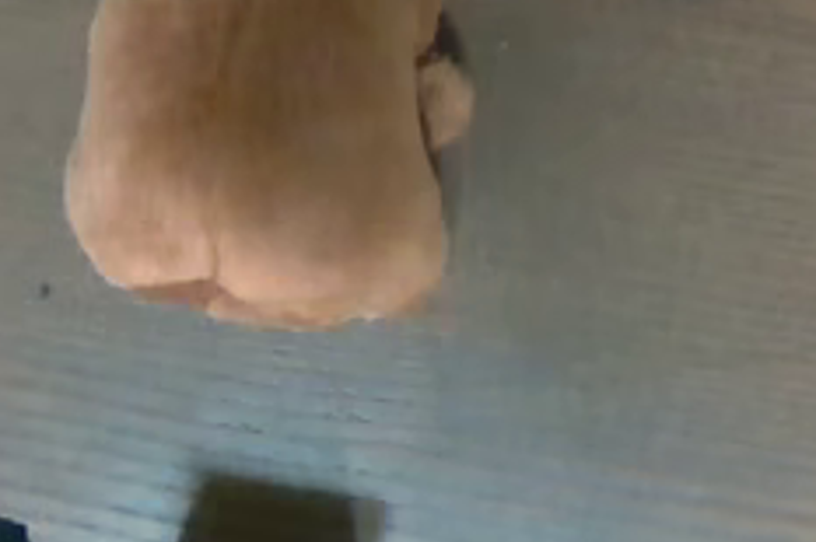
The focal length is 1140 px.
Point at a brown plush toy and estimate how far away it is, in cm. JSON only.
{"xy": [278, 103], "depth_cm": 22.7}
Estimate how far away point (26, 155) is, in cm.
29.9
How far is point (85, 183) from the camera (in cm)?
23.9
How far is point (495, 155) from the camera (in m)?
0.315
